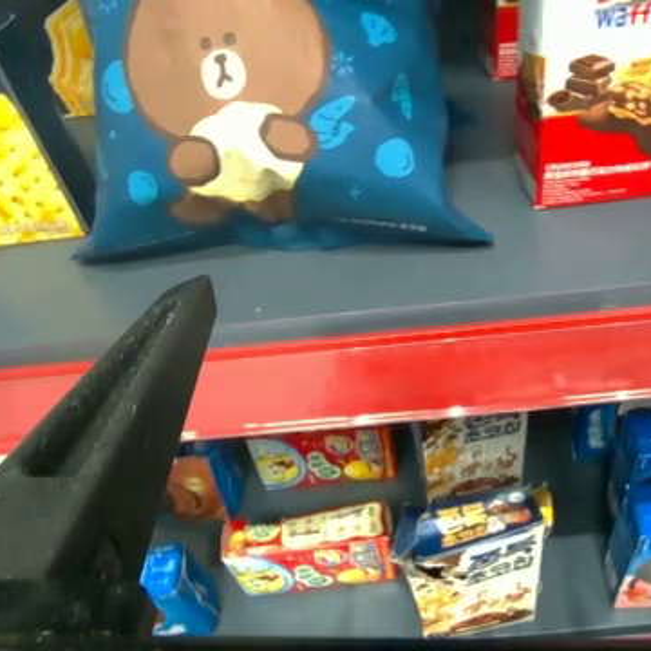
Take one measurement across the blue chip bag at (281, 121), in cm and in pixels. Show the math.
Actual size ≈ 14.9 cm
Endpoints: (98, 131), (444, 114)
Size in the image = √((444 - 98)² + (131 - 114)²) = 346 px
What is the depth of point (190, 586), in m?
0.501
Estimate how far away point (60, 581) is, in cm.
6.9
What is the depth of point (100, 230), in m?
0.274
